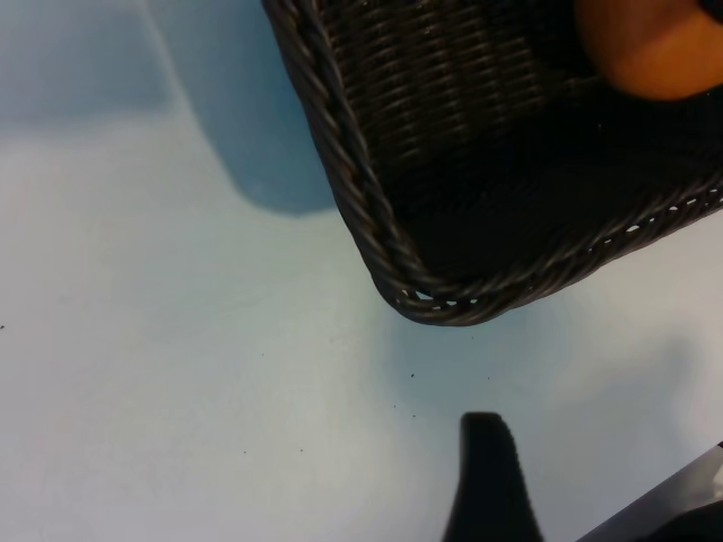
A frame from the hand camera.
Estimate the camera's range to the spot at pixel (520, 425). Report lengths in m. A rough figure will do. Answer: 0.45 m
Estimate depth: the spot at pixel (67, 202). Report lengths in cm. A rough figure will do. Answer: 31 cm
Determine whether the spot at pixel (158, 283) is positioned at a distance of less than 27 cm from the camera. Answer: no
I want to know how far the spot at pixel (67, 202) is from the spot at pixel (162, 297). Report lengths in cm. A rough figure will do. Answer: 7 cm
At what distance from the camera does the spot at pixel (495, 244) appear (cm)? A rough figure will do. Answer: 29 cm
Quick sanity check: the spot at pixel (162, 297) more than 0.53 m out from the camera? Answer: no
